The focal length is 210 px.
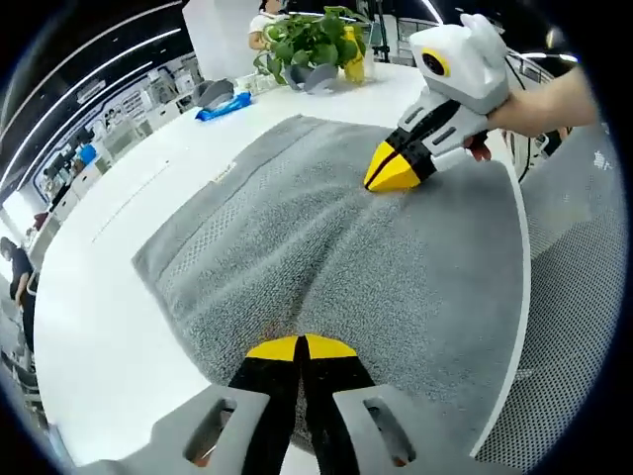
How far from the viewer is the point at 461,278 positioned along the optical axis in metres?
0.127

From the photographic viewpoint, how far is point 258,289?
0.143m

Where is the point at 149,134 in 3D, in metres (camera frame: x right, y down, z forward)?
(-1.899, -1.271, 1.701)

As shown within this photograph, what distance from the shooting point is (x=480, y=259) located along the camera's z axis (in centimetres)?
13.2

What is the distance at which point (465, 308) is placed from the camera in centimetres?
11.4

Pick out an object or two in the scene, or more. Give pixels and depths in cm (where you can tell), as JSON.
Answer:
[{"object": "blue packet", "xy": [227, 107], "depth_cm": 46.9}, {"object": "white table", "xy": [99, 297]}, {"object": "grey towel", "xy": [326, 247], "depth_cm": 16.0}, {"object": "potted plant", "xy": [316, 40]}]

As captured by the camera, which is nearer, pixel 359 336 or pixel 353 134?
pixel 359 336

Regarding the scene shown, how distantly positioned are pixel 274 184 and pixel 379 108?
30.5 centimetres

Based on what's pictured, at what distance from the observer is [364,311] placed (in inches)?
5.01

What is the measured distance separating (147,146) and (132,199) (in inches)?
16.20

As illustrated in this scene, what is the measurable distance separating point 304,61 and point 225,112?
27.2 centimetres

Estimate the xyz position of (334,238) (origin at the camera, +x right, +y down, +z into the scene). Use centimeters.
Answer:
(2.0, -0.2, 16.4)

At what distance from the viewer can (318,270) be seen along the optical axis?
0.490 feet

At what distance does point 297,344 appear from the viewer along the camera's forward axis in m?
0.097

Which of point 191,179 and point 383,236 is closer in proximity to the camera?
point 383,236

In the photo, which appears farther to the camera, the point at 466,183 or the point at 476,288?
the point at 466,183

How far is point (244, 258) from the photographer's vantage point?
0.163 m

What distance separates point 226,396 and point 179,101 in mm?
2989
